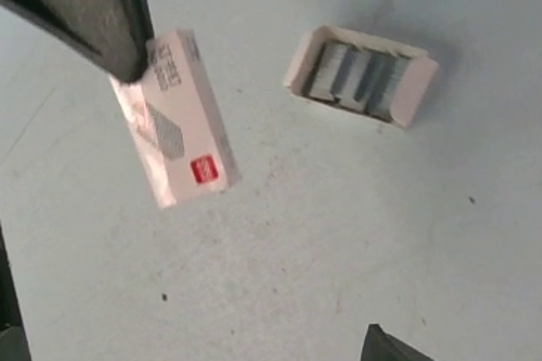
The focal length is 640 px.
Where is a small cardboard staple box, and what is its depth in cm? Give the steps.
Location: (168, 106)
Opposite edges: (148, 44), (198, 195)
Apparent span = sqrt((198 - 148)**2 + (195 - 44)**2) = 159 px
Physical span ~ 5.2 cm
Depth = focal length * physical span / apparent span = 640 * 5.2 / 159 = 20.9 cm
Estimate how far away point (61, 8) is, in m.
0.21
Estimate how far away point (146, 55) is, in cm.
21.0
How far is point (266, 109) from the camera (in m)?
0.32
